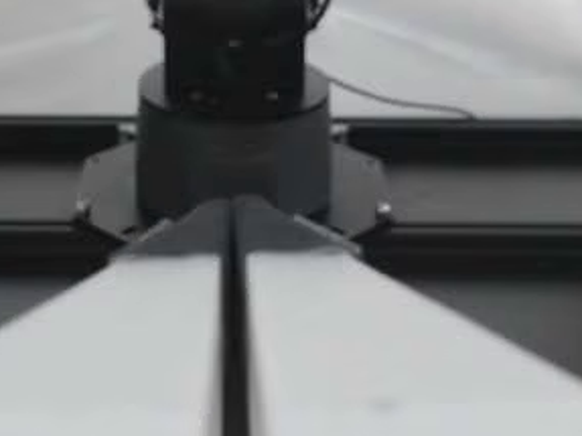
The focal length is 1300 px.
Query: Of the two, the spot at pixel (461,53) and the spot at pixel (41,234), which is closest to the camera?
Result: The spot at pixel (41,234)
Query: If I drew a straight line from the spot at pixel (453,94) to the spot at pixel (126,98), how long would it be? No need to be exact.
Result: 10 inches
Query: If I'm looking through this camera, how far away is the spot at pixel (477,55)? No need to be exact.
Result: 38 inches
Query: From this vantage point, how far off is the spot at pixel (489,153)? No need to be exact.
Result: 36 inches
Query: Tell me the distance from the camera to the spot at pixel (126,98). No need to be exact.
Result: 38 inches
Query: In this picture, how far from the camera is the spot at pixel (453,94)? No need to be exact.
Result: 38 inches
